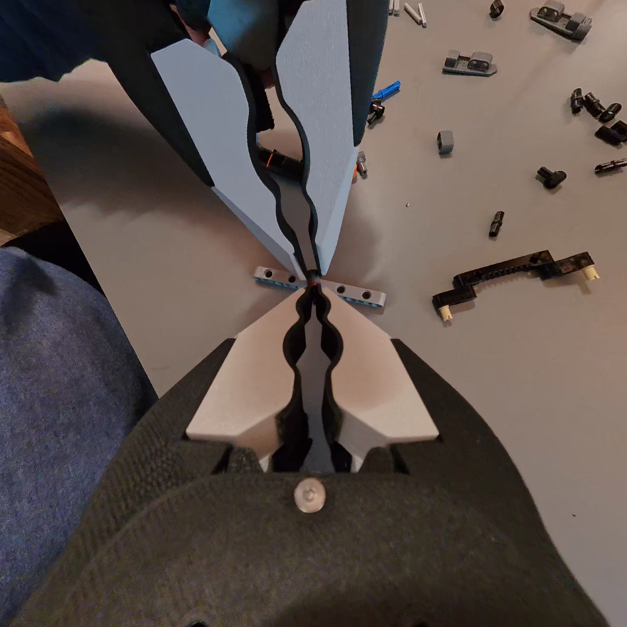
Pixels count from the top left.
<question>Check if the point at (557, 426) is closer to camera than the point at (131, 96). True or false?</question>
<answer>false</answer>
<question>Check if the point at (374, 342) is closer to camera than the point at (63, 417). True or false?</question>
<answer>true</answer>
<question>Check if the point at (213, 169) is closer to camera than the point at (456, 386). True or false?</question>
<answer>true</answer>
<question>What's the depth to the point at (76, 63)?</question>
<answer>18.8 cm</answer>
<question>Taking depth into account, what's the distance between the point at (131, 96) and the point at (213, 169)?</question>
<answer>3.1 cm</answer>
